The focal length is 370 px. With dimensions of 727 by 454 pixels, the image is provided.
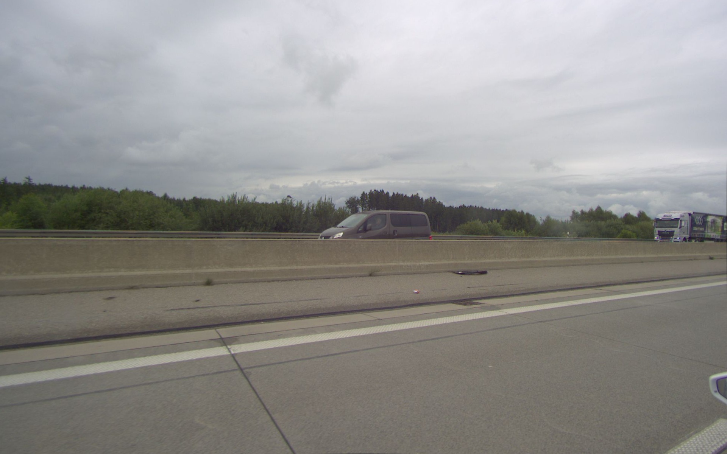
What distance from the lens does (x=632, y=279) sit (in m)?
12.1

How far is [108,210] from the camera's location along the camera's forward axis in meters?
38.3

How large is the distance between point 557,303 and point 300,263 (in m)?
5.63

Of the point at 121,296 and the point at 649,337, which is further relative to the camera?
the point at 121,296

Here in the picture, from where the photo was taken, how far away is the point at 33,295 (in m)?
5.98

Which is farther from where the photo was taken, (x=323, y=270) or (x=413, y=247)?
(x=413, y=247)

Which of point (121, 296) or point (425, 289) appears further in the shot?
point (425, 289)

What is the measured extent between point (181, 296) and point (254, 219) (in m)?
40.7

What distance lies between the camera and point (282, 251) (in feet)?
27.8

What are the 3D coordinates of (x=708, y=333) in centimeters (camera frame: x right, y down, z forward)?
(520, 151, 568)

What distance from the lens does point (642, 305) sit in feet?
25.3

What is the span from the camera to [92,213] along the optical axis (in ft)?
132

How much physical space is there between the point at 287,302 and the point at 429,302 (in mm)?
2824

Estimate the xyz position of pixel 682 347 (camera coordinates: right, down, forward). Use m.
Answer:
(4.19, 1.50, 4.94)

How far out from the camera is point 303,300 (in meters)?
6.98

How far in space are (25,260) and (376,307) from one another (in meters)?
5.98

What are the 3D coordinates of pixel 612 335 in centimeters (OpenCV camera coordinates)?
(355, 147, 537)

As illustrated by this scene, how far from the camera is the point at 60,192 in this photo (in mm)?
39772

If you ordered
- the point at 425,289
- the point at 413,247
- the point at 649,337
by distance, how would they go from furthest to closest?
the point at 413,247
the point at 425,289
the point at 649,337

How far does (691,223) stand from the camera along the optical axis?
1730 inches

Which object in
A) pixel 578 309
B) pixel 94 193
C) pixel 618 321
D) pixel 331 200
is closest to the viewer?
pixel 618 321

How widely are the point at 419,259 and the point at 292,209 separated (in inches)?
1782

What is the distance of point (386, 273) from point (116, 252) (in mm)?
5856
